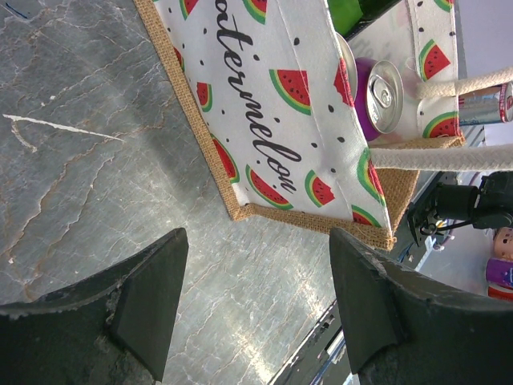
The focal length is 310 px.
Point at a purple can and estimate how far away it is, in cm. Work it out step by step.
Location: (499, 269)
Opposite edges: (499, 259), (499, 284)
Span in the image = 284 - 259 = 25 px
Physical span ~ 6.2 cm
Depth = focal length * physical span / span in the image = 310 * 6.2 / 25 = 76.9 cm
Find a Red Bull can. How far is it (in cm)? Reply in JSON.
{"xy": [486, 106], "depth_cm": 41.1}
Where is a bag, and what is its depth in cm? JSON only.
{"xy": [255, 68], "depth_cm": 17.7}
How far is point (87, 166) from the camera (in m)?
0.212
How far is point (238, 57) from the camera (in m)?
0.182
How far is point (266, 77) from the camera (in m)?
0.175
